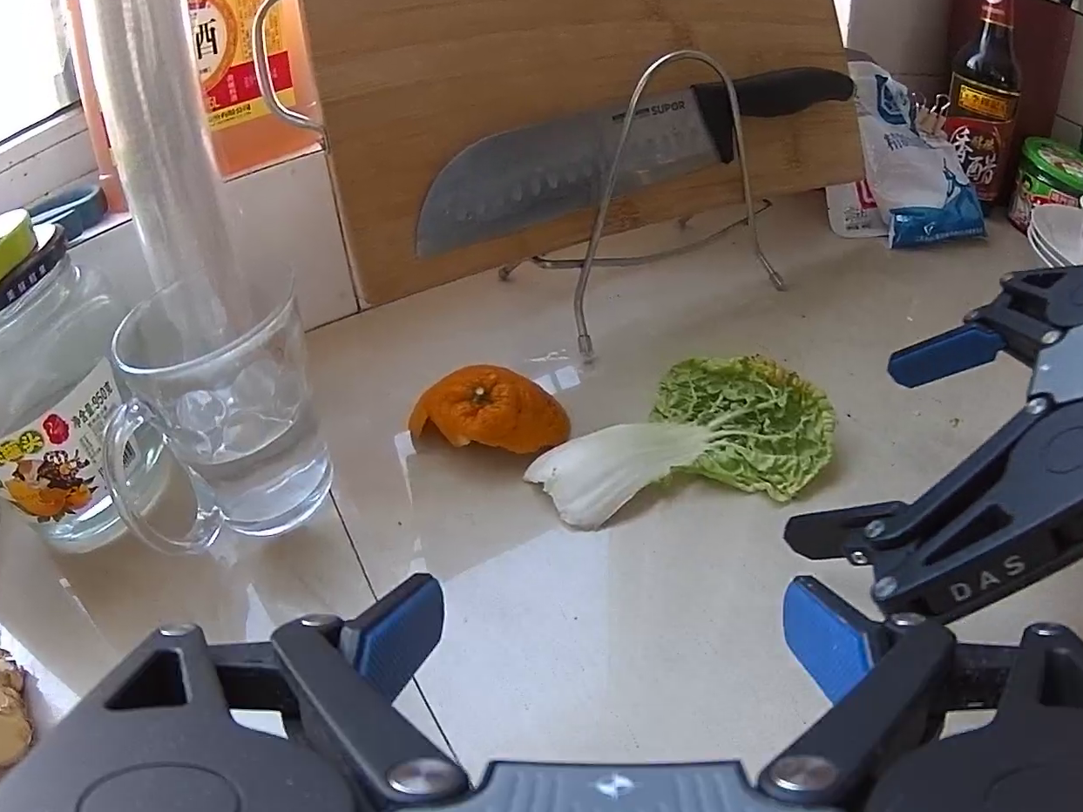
the orange peel at [491, 409] tip-to-tip length: 7 cm
the orange peel at [491, 409] ↔ the cabbage leaf at [715, 422] distance: 10 cm
farthest of the knife at [551, 174] and the pale counter at [639, 631]: the knife
the cutting board at [570, 56] camera distance: 29 cm
